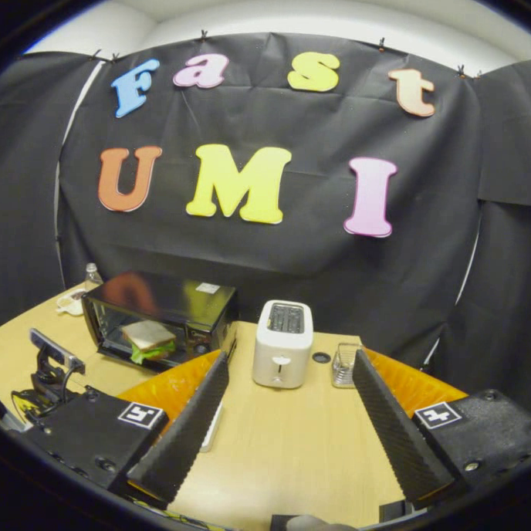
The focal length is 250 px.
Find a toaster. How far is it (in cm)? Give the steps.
Position in the image: (283, 345)
Edge pixels: (255, 342), (311, 347)
Span in pixels = √((311 − 255)² + (347 − 342)²) = 56 px
Real span ≈ 11.0 cm
Depth = focal length × real span ÷ span in pixels = 250 × 11.0 ÷ 56 = 49.1 cm
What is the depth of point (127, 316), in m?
0.54
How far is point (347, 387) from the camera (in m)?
0.49
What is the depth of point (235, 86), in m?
0.69
